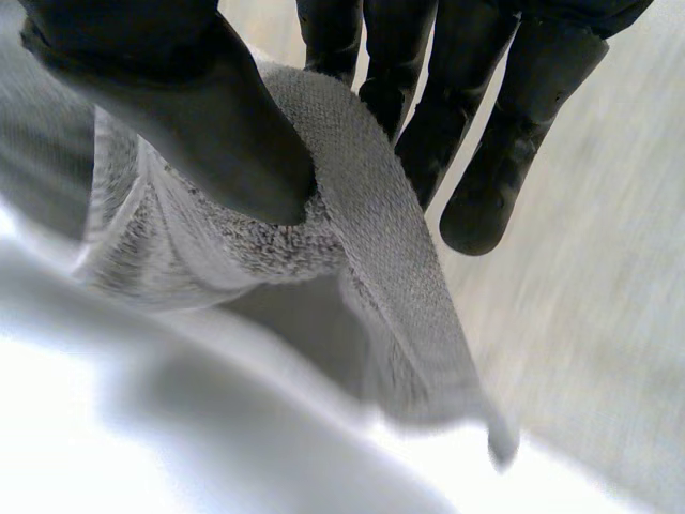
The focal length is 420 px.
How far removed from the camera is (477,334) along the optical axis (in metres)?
0.589

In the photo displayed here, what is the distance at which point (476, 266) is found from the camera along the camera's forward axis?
59.4cm

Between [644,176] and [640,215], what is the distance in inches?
1.90

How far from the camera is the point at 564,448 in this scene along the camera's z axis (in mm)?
534

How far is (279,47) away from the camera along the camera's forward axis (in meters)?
0.766

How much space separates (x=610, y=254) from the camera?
520 mm

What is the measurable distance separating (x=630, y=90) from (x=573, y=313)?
0.936 feet

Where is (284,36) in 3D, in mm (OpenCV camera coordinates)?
(-99, -393, 761)

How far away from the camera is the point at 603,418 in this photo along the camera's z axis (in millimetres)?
516

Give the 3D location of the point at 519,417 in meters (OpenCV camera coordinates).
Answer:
(0.242, 0.219, 0.560)

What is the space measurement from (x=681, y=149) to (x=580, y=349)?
0.265 metres

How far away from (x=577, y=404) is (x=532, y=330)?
10.4 centimetres

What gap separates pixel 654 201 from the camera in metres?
0.500

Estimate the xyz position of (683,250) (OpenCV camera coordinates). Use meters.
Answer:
(0.401, -0.004, 0.486)

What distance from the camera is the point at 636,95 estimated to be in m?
0.513

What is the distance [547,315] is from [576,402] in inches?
4.44

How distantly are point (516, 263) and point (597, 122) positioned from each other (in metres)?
0.205

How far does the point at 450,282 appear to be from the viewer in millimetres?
610
